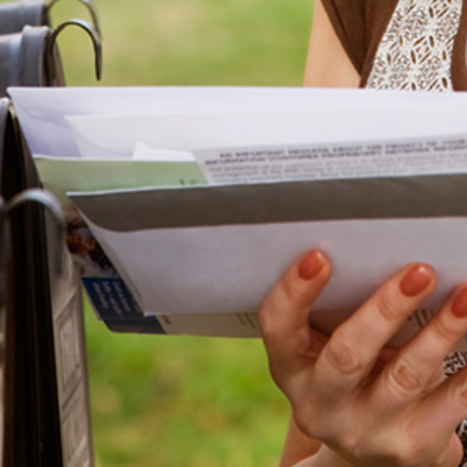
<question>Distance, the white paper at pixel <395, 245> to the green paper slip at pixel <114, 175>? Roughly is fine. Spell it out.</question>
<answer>Eleven centimetres</answer>
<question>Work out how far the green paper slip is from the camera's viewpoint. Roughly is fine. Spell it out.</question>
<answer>Sixty-four centimetres</answer>
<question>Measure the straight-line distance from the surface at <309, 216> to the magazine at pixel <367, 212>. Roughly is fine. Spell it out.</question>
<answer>Two centimetres</answer>
